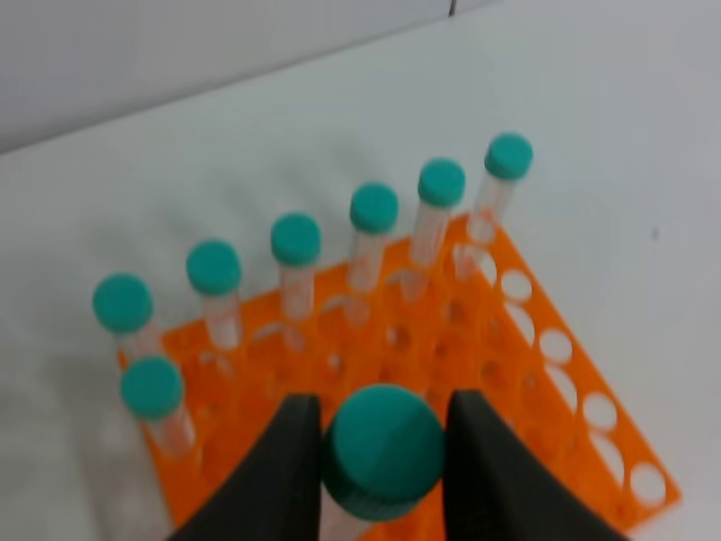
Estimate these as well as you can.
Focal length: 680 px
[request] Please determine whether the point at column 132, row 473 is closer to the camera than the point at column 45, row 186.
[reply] Yes
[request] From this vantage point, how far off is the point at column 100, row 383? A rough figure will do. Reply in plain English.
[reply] About 15 in.
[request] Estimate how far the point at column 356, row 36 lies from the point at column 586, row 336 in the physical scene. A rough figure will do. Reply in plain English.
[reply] They're about 11 in apart.
